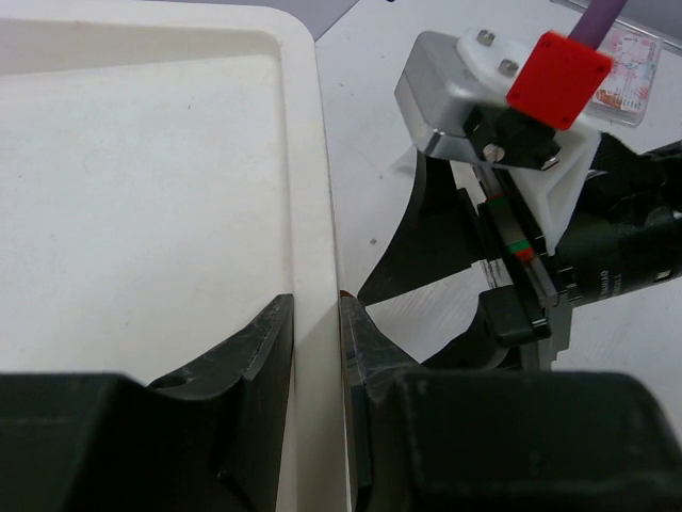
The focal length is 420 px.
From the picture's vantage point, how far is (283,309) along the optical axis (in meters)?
0.131

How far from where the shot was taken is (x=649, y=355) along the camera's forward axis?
0.362m

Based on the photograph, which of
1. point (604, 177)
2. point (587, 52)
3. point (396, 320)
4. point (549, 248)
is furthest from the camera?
point (396, 320)

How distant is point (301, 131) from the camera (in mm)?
174

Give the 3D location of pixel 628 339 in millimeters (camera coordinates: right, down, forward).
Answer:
(262, 71, 368)

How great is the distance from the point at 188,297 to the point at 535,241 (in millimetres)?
133

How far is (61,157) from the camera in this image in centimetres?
18.6

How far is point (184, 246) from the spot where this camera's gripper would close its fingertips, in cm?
6.3

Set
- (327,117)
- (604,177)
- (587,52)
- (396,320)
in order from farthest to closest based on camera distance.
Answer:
1. (327,117)
2. (396,320)
3. (604,177)
4. (587,52)

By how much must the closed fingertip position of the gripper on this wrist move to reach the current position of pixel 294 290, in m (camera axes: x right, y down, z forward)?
(-0.008, -0.006, 0.000)

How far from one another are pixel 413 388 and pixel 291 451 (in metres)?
0.113

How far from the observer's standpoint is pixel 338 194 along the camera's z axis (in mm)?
439

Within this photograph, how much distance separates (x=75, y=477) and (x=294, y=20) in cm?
20.0

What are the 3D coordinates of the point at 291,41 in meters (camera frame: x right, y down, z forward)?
(-0.019, -0.098, 0.187)

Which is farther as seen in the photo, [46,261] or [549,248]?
[46,261]

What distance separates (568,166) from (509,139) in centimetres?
2.6

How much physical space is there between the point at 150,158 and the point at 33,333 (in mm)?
86

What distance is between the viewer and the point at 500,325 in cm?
14.1

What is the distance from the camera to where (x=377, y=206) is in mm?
431

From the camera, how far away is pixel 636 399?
0.032m

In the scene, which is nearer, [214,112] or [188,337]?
[188,337]

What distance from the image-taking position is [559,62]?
0.331ft

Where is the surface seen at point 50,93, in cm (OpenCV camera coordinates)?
(-13.3, -7.9, 19.5)

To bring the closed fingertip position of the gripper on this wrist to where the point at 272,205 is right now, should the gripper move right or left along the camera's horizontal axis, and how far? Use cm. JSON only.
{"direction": "left", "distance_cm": 2.0}

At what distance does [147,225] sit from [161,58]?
8.4 centimetres

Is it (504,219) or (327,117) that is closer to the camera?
(504,219)

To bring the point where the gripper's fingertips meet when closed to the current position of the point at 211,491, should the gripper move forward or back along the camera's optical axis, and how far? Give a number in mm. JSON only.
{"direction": "back", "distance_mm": 85}
